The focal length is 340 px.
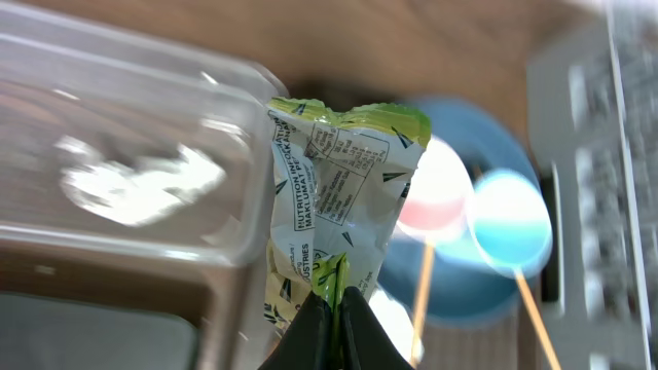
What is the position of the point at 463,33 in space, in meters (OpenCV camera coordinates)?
(0.164, -0.189, 0.413)

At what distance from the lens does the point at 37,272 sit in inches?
9.85

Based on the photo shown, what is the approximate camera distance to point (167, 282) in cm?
27.1

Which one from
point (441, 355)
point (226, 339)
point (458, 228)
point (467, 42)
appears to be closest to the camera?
point (458, 228)

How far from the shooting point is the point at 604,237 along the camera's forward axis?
0.304 m

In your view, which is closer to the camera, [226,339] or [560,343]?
[226,339]

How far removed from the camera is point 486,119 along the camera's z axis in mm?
324

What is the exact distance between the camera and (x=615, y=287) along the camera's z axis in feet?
0.937

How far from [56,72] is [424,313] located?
0.350 meters

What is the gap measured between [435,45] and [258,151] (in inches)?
9.86

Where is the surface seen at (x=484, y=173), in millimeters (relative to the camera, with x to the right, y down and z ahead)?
(163, -13, 355)

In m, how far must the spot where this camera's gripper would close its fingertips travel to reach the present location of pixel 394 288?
0.205

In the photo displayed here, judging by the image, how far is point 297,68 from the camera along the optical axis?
0.345 m

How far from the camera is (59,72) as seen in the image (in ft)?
0.853

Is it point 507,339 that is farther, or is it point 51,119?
point 507,339

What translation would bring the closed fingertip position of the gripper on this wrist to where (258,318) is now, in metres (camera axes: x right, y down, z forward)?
(-0.060, 0.078, 0.184)

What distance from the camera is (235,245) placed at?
28.9 cm

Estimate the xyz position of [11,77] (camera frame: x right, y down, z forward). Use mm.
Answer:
(-262, -88, 272)

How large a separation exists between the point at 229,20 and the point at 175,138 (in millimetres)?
138

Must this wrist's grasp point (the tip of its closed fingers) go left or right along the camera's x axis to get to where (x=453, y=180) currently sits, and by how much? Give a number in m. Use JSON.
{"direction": "right", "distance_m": 0.098}

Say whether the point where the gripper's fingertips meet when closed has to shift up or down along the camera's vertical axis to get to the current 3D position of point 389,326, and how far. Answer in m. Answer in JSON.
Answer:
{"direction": "down", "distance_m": 0.083}

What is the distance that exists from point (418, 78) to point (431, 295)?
235 mm

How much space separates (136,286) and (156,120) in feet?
0.464

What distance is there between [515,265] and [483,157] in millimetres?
131

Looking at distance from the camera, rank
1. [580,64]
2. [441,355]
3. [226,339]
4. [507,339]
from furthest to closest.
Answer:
1. [580,64]
2. [507,339]
3. [441,355]
4. [226,339]

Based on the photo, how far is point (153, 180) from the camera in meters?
0.283

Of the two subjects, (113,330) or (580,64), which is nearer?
(113,330)
